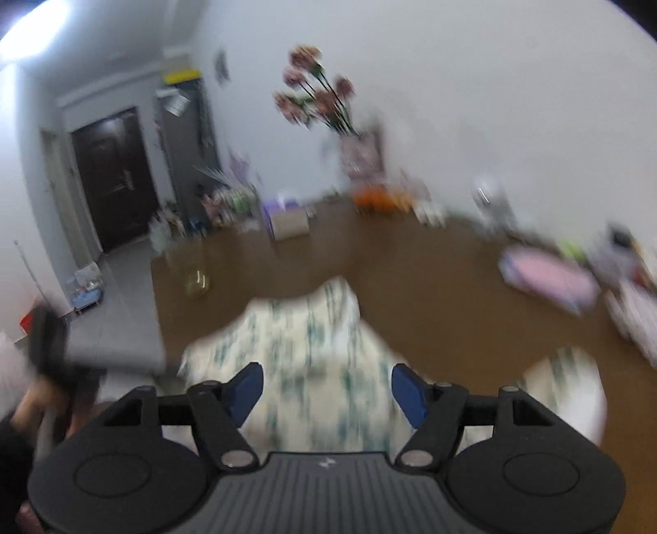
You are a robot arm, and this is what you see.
Input: Which has the lower depth value, the surface at (359,79) or the surface at (104,225)?
Output: surface at (359,79)
Input: In this picture, how far from the camera is the surface at (218,178)? (Unit: centimeters)
Output: 275.1
Input: Work out how far the surface at (419,439) is from the camera's viewpoint. (Unit: centimeters)
Output: 6.4
Input: Estimate the distance that separates the surface at (104,225) and the surface at (566,385). (Unit: centimeters)
Output: 467.5
Input: From the camera, how far is the surface at (566,385)? (Unit: centimeters)
Output: 27.5
Input: Need depth of the surface at (226,178) from the camera. (Unit: centimeters)
Output: 273.1
Input: Estimate how far from the lens the surface at (551,136) is. (Unit: centimeters)
Output: 45.4
Input: How far are the surface at (551,136) and the surface at (419,439) from each other? (Unit: centimeters)
Output: 71.2
